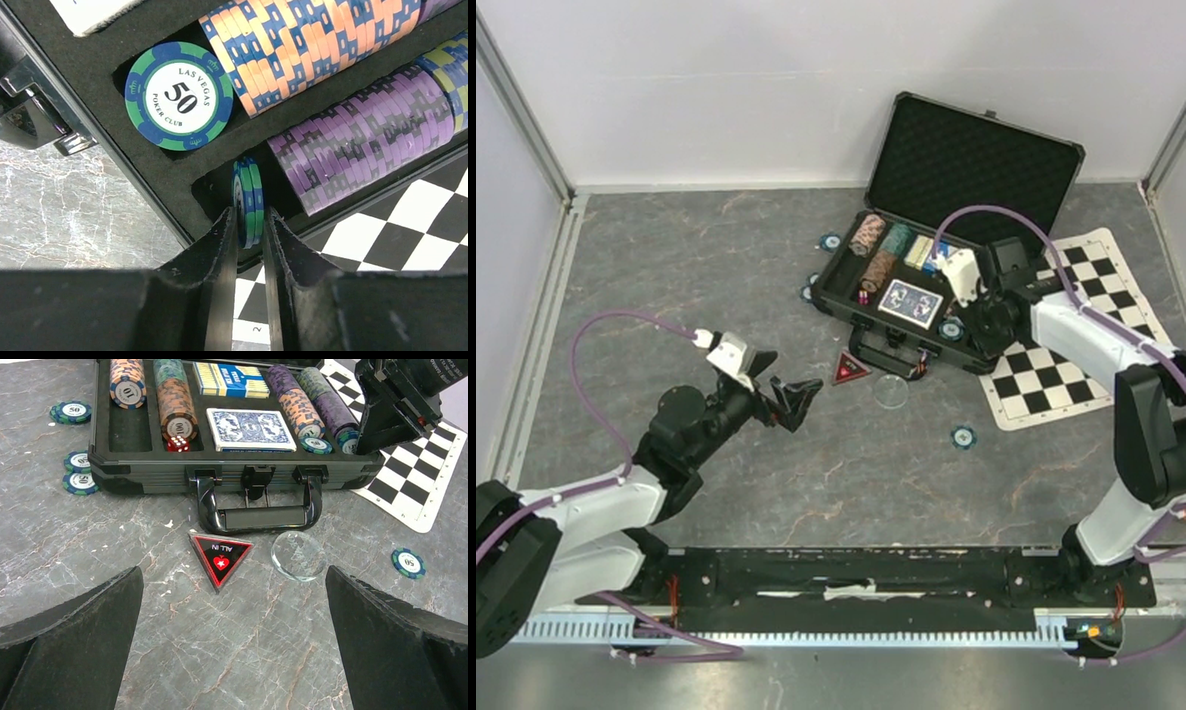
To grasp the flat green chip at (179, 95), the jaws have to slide left.
